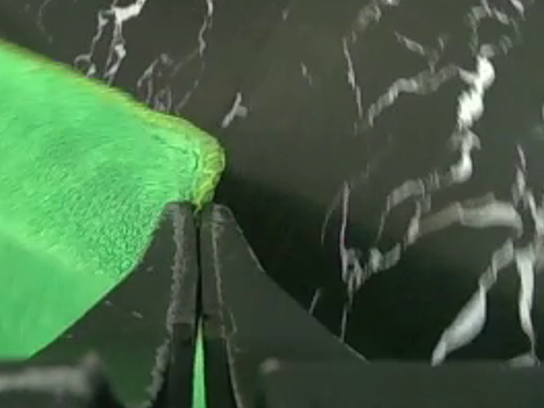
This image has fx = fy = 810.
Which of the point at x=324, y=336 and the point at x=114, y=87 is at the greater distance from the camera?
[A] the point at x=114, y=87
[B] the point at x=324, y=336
A

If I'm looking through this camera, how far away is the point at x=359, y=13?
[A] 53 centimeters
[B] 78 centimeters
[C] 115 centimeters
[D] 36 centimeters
D

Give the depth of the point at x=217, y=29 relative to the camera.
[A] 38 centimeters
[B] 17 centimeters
A

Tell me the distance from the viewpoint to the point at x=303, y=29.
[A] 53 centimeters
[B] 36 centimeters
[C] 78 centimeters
B

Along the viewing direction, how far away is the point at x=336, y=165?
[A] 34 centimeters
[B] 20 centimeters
A

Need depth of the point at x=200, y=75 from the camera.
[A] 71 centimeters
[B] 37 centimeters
B

